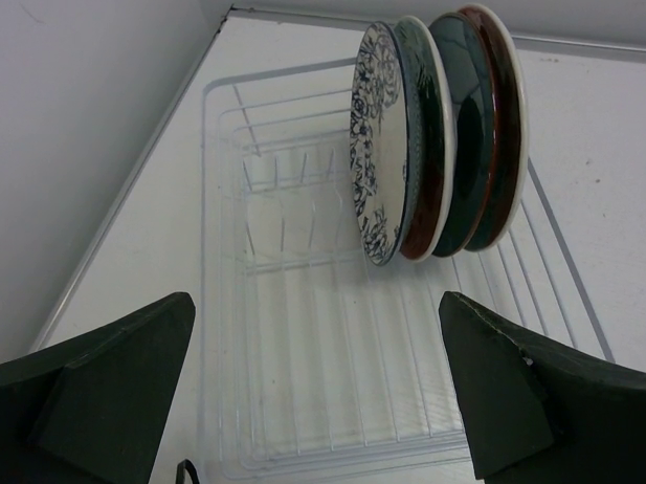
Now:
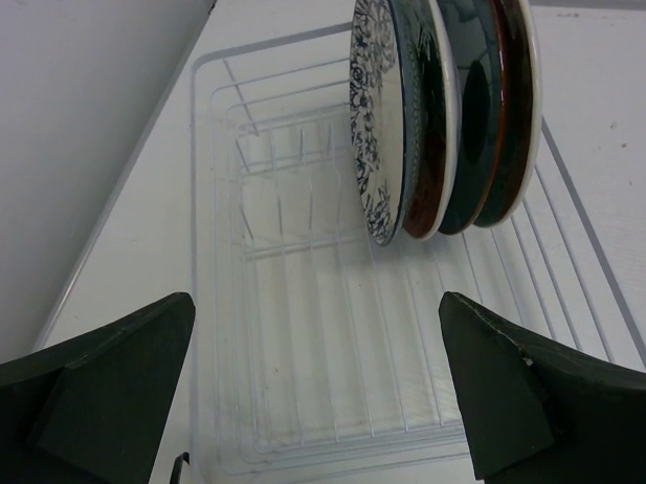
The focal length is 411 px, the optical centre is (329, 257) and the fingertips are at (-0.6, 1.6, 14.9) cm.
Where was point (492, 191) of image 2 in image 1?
[483, 218]
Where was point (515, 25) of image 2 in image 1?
[505, 70]
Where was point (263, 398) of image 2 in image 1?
[261, 409]
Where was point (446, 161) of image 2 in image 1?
[444, 188]
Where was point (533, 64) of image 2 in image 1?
[521, 106]
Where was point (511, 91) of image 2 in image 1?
[502, 131]
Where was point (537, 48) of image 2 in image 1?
[524, 92]
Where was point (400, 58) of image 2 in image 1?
[406, 98]
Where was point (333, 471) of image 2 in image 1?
[329, 477]
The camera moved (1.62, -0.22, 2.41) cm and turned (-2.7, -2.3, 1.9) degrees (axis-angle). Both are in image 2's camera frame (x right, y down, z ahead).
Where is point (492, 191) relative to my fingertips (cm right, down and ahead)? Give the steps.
In image 1: (483, 218)
Lens distortion: small
Without the rotation = (483, 218) rotated by (2.7, 2.3, -1.9) degrees = (501, 192)
Parallax in x = 501 - 492 = 9 px, too small to triangulate
Estimated depth ≈ 28.4 cm
Right of the camera = (x - centre x) × depth / focal length = (492 - 329) × 28.4 / 411 = 11.3 cm
Down from the camera = (y - centre y) × depth / focal length = (191 - 257) × 28.4 / 411 = -4.6 cm
Offset = (right, down, depth) - fingertips = (11.3, -4.6, 28.4) - (-0.6, 1.6, 14.9) = (11.9, -6.2, 13.5) cm
If I closed now, would that point be between the fingertips? no
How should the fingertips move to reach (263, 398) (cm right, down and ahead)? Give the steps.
In image 1: (261, 409)
Lens distortion: small
Without the rotation = (261, 409) rotated by (2.7, 2.3, -1.9) degrees = (283, 388)
Parallax in x = 283 - 263 = 20 px
Pixels from centre = 283 - 329 = -46 px
Depth = (focal length × move right - pixels from centre × move ahead) / parallax = (411 × 1.62 - (-46) × 2.41) / 20 = (665.82 - (-110.86)) / 20 = 776.68 / 20 = 38.8 cm
Right of the camera ≈ -6.3 cm
Down from the camera ≈ 13.5 cm
Offset = (right, down, depth) - fingertips = (-6.3, 13.5, 38.8) - (-0.6, 1.6, 14.9) = (-5.7, 11.9, 23.9) cm
If I closed now, would that point be between the fingertips? no
